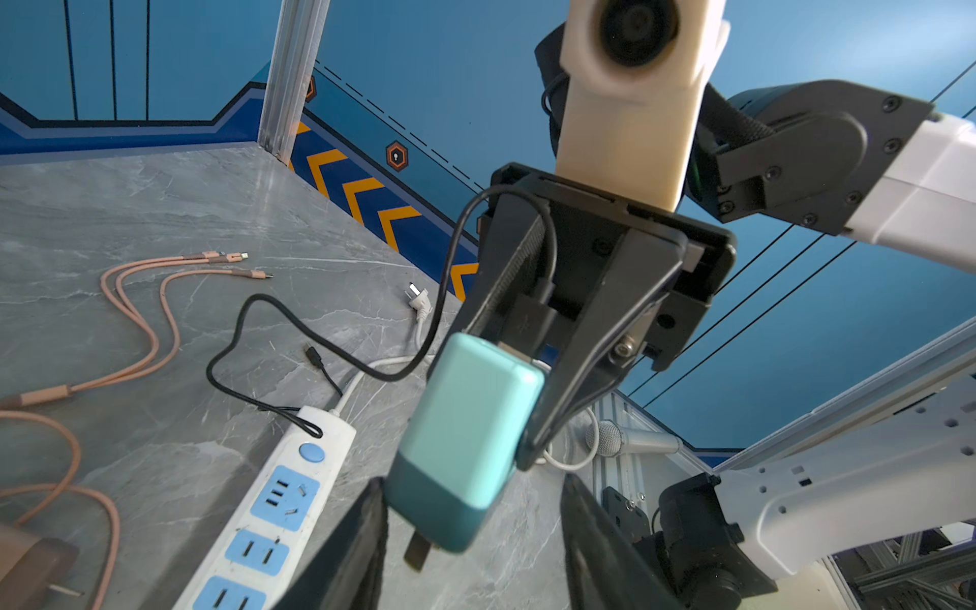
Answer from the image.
How far is the teal plug from where the picture was taken, in metres? Just the number.
Answer: 0.084
Work out how far left or right the teal plug is from the claw. (in metres)
Answer: left: 0.004
